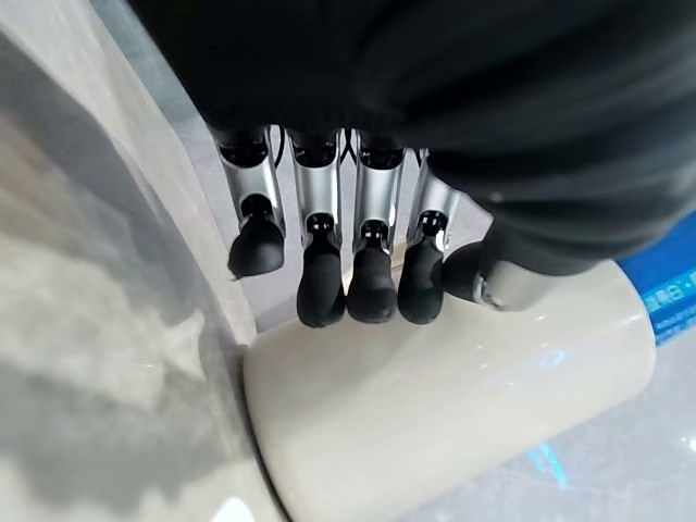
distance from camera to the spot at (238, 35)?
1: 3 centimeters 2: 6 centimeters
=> 2
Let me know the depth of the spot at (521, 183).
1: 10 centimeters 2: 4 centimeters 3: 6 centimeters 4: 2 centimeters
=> 3
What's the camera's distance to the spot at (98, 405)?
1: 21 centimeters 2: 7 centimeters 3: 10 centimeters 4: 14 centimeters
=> 2
